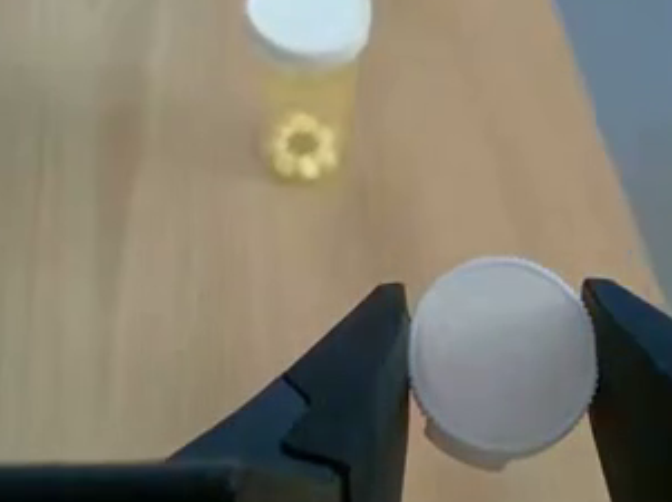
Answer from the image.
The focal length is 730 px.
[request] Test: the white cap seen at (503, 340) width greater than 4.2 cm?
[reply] no
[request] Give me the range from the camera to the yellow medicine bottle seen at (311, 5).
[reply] 15.3 cm
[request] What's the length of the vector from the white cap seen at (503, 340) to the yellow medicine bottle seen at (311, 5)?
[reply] 8.9 cm
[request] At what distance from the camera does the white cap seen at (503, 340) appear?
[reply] 9.6 cm
